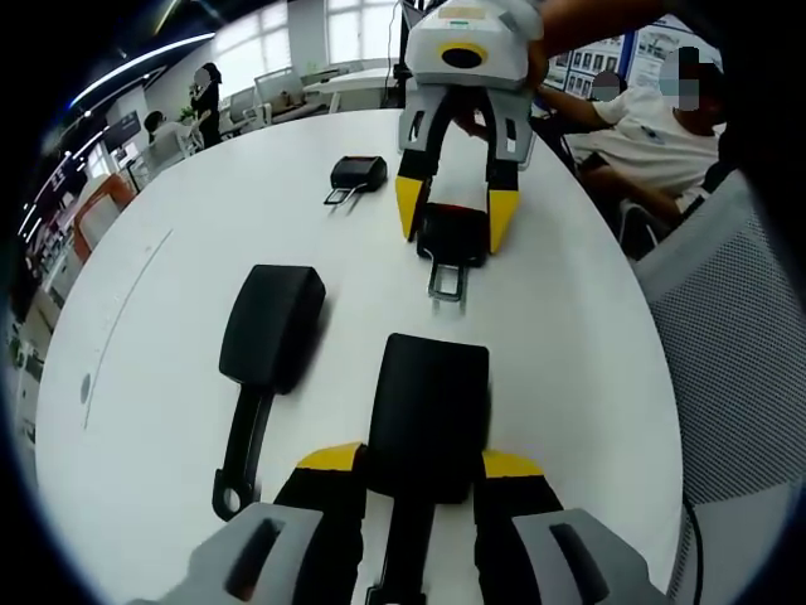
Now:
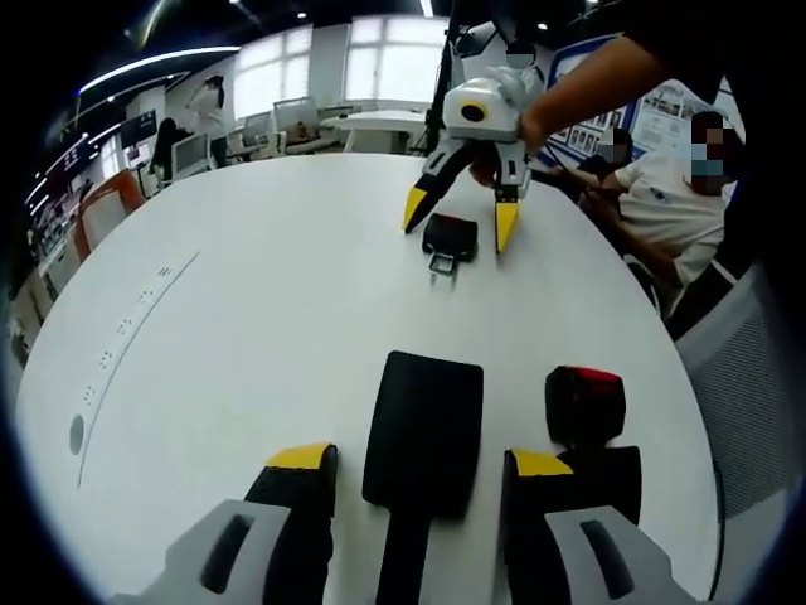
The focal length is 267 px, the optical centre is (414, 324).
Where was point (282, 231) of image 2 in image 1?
[236, 189]
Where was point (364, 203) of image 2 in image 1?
[308, 154]
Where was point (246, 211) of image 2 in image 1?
[213, 180]
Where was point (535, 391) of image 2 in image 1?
[412, 282]
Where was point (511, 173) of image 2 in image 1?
moved
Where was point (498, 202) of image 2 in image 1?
moved
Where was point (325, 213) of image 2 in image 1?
[273, 168]
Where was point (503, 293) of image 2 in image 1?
hidden
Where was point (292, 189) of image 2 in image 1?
[253, 155]
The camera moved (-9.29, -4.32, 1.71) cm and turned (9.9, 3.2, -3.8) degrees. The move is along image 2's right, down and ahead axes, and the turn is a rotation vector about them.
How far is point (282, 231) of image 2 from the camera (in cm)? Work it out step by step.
In image 1: (236, 189)
Lens distortion: too large to triangulate
Depth ≈ 26.3 cm
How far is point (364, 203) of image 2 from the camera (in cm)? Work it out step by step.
In image 1: (308, 154)
Lens distortion: too large to triangulate
Depth ≈ 32.6 cm
